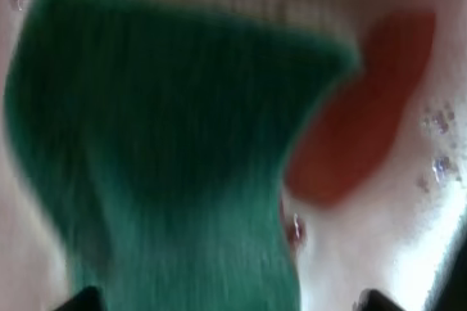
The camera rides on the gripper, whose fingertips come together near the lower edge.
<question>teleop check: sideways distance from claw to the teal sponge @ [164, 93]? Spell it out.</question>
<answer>fourteen millimetres to the left</answer>
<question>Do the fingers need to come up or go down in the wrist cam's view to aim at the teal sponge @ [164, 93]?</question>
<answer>up</answer>
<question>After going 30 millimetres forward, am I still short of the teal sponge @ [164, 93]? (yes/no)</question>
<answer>no</answer>
